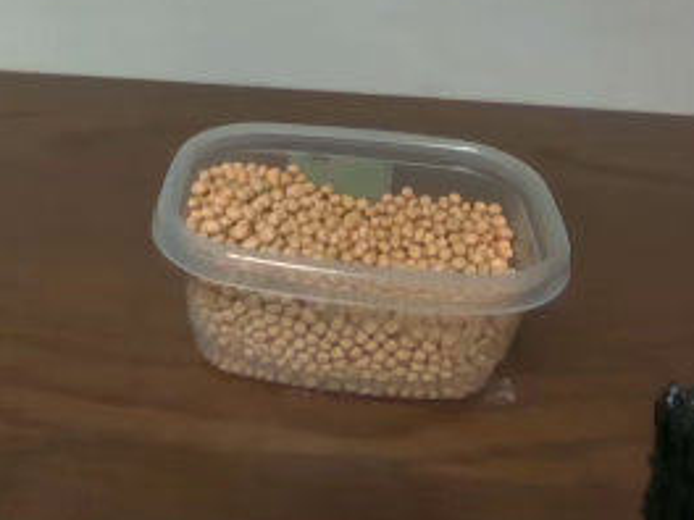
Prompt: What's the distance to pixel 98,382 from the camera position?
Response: 13.8 in

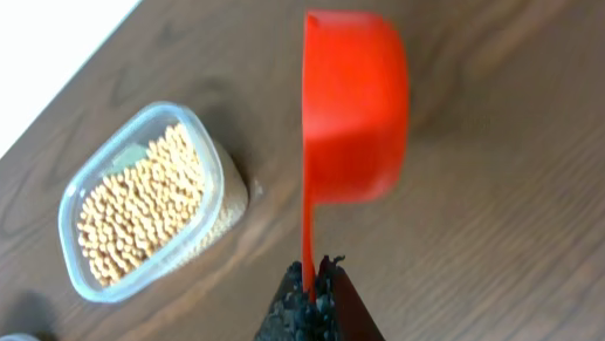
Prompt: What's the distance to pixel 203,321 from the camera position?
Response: 13.0 in

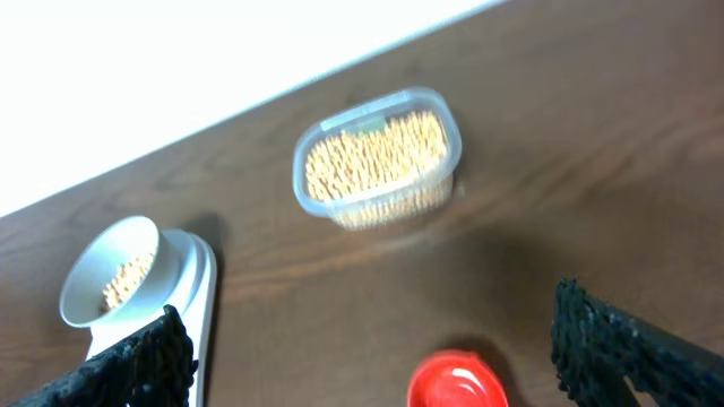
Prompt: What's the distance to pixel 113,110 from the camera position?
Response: 23.4 in

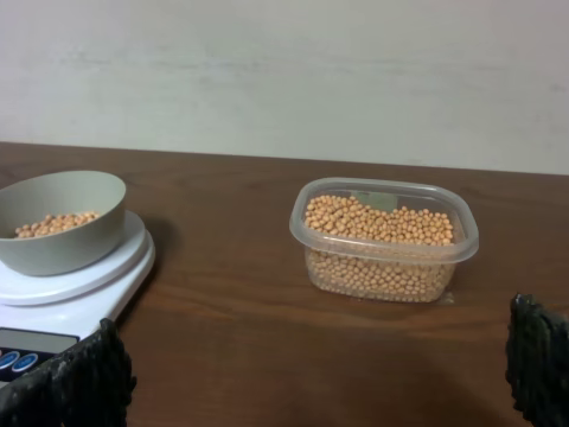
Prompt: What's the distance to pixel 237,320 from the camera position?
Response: 13.1 in

